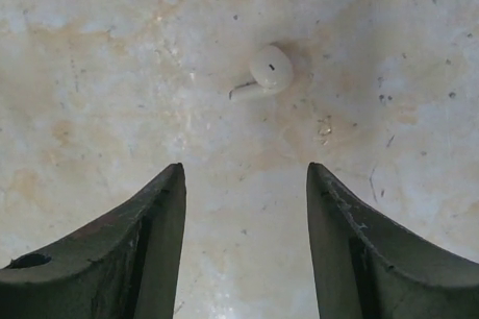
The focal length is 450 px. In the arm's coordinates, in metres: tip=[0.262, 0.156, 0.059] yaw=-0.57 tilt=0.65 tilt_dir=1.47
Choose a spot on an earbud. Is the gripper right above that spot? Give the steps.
Earbud: pixel (267, 70)
Spot straight below the gripper: (283, 127)
Offset right in the image ~ -0.006 m
Offset up in the image ~ 0.025 m
Image right, in the arm's axes = (cos(yaw), sin(yaw)) = (cos(-0.57), sin(-0.57)) = (0.842, -0.540)
Image up, in the arm's axes = (-sin(yaw), cos(yaw)) = (0.540, 0.842)
Move = offset right * image right + offset up * image up = -0.006 * (0.842, -0.540) + 0.025 * (0.540, 0.842) = (0.008, 0.024) m
New position = tip + move = (0.262, 0.156) + (0.008, 0.024) = (0.270, 0.180) m
Length of the move = sqrt(0.008**2 + 0.024**2) = 0.025 m
Lined up (within 0.02 m)? 0.025 >= 0.02, so no
